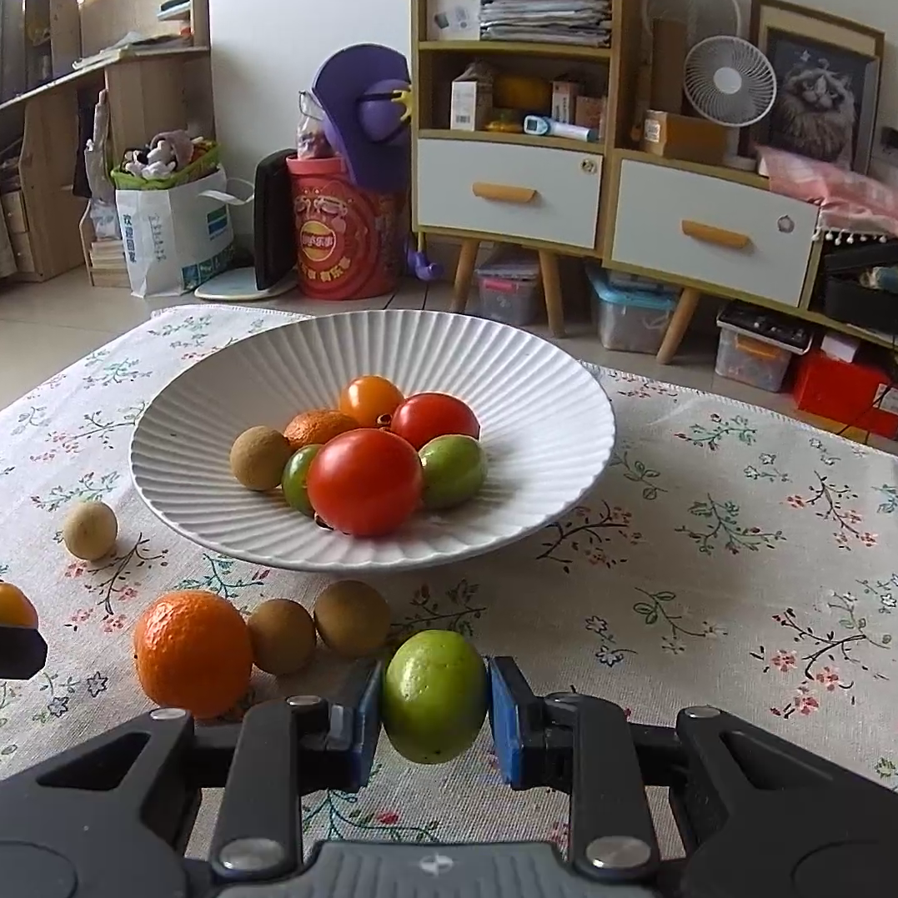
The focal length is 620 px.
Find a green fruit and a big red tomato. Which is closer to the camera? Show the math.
Green fruit: at (436, 685), depth ≈ 12.3 cm
Big red tomato: at (366, 479), depth ≈ 20.2 cm
Depths: 12.3 < 20.2
Closer: green fruit
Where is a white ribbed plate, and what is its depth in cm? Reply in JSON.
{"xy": [547, 418], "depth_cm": 27.4}
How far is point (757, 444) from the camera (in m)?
0.313
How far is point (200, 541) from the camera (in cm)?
19.2
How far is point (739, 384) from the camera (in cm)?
108.0
